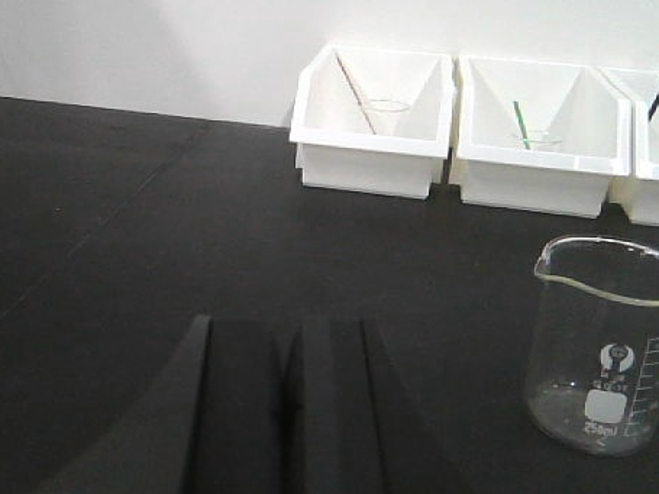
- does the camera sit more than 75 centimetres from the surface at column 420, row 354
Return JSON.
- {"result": false}
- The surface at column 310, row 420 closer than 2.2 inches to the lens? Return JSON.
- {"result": false}
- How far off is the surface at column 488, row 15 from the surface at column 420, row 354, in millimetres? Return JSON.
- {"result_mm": 522}
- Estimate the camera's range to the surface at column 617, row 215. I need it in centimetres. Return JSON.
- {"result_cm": 72.4}
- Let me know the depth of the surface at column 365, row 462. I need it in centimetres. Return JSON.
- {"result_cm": 8.3}
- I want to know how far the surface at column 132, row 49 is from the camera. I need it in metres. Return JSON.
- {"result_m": 0.898}
